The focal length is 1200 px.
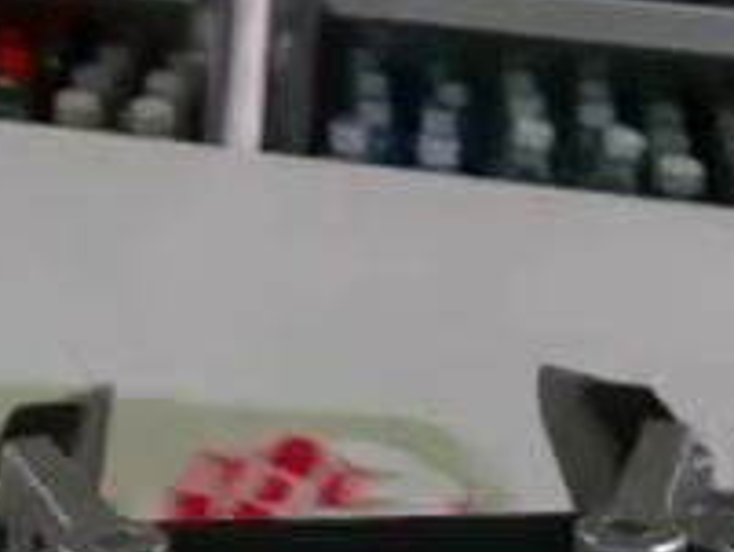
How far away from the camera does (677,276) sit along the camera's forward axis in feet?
1.567

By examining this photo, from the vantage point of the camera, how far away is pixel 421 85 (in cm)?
123.2

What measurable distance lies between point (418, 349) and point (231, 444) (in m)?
0.092

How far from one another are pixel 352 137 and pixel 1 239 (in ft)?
2.243

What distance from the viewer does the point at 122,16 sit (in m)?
1.255

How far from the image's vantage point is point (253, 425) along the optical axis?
0.352 metres

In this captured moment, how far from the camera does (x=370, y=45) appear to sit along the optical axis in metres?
1.245

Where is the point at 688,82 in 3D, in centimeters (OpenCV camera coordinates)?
(34.0, -20.8, 127.5)

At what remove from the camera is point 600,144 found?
109.8cm

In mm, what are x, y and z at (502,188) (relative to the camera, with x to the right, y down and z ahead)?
(58, -39, 525)

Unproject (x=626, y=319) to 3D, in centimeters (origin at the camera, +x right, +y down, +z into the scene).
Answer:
(9.4, 1.5, 44.7)

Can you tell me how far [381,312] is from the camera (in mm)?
432

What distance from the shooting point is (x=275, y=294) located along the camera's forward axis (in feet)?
1.422

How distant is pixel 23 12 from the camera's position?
1.169 m

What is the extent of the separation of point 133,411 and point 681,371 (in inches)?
7.40
